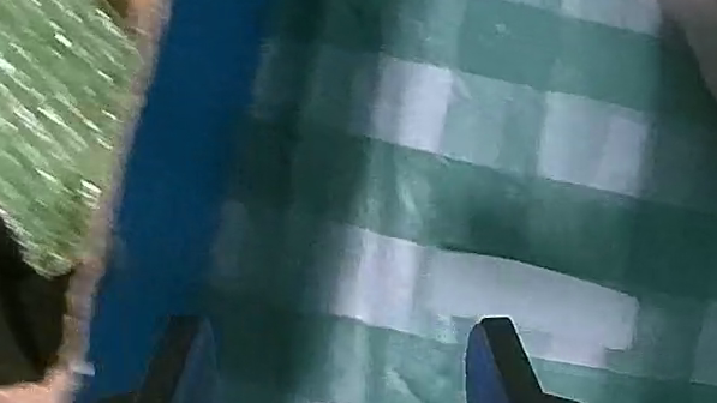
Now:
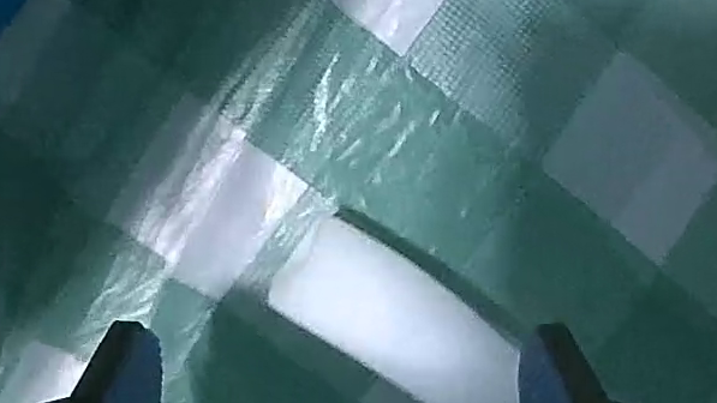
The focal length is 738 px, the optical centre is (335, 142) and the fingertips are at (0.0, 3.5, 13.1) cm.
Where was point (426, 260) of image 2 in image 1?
[504, 253]
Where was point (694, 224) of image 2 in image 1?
[646, 164]
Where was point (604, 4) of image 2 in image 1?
[533, 72]
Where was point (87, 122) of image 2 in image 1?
[286, 263]
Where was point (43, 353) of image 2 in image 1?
out of view
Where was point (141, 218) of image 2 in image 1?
[339, 303]
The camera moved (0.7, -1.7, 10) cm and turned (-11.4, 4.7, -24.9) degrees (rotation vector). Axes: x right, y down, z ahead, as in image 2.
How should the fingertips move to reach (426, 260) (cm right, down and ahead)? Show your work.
Match in image 1: (504, 253)
Lens distortion: small
With the camera's turn undone = (504, 253) rotated by (11.4, -4.7, 24.9) degrees = (411, 155)
Disparity in y = 155 − 260 = -105 px
Pixels from centre = 155 − 142 = 13 px
Depth = (focal length × move down − pixels from centre × move ahead) / disparity = (738 × (-1.7) − 13 × 10) / (-105) = (-1254.6 − 130) / (-105) = -1384.6 / (-105) = 13.2 cm
Right of the camera = (x − centre x) × depth / focal length = (426 − 335) × 13.2 / 738 = 1.6 cm
Down from the camera = (y − centre y) × depth / focal length = (260 − 142) × 13.2 / 738 = 2.1 cm
From the fingertips = (right, down, depth) − fingertips = (1.6, 2.1, 13.2) − (0.0, 3.5, 13.1) = (1.6, -1.4, 0.1) cm
If I closed now, would that point be between the fingertips? maybe
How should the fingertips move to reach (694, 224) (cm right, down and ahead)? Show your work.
Match in image 1: (646, 164)
Lens distortion: too large to triangulate
Depth by eye ≈ 14.1 cm
Right of the camera ≈ 7.5 cm
Down from the camera ≈ 1.7 cm
From the fingertips = (right, down, depth) − fingertips = (7.5, 1.7, 14.1) − (0.0, 3.5, 13.1) = (7.5, -1.8, 1.0) cm
If I closed now, would that point be between the fingertips? no
